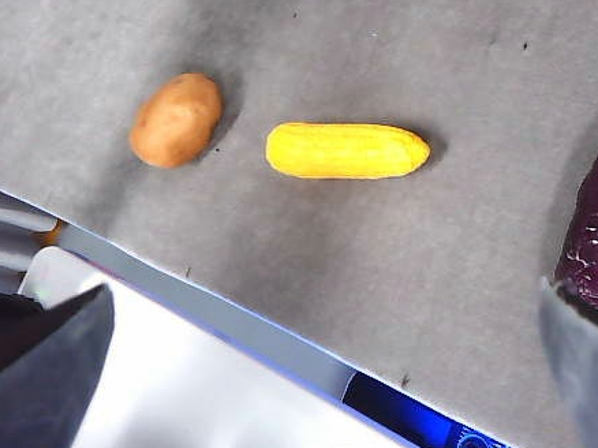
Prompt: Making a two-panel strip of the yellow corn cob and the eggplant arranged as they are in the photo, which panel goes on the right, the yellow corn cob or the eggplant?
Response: the eggplant

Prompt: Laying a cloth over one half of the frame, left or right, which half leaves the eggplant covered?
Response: right

